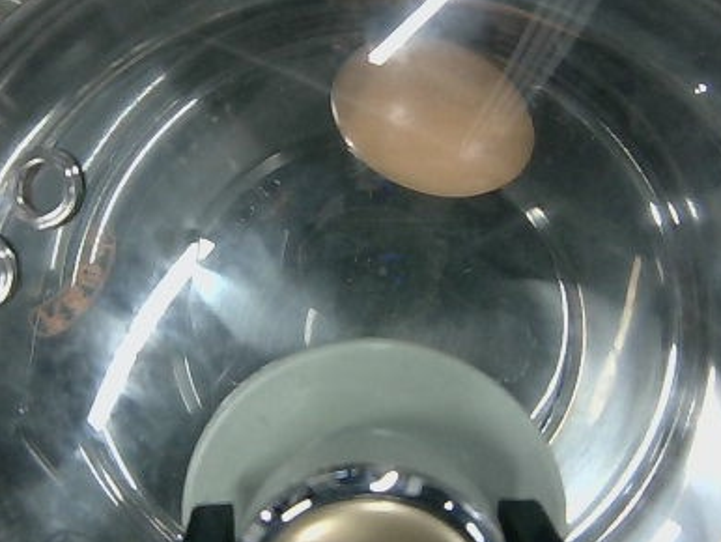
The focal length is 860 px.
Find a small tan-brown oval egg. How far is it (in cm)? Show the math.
Pixel: (434, 118)
Edges: (335, 117), (529, 117)
Size in pixels = 529 − 335 = 194 px
Physical size ≈ 4.7 cm
Depth = focal length × physical size / size in pixels = 860 × 4.7 / 194 = 20.8 cm
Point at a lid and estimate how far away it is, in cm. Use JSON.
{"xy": [159, 193], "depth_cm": 20.9}
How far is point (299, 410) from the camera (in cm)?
16.0
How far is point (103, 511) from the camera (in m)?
0.215
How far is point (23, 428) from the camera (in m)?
0.211
